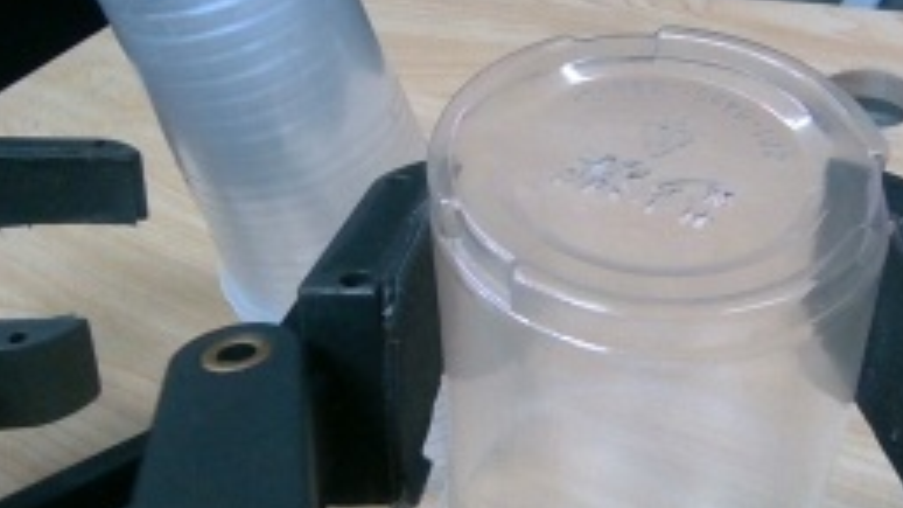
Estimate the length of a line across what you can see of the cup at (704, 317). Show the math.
True size ≈ 4.6 cm
Edges: (442, 317), (869, 317)
Size in pixels = 869 - 442 = 427 px
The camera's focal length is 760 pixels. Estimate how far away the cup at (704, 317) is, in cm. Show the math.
Distance = focal length * true size / size in pixels = 760 * 4.6 / 427 = 8.2 cm
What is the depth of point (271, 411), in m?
0.060
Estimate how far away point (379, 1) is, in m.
0.541
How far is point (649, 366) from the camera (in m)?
0.073
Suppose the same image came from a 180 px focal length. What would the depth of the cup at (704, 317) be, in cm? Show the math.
Distance = focal length * true size / size in pixels = 180 * 4.6 / 427 = 1.9 cm
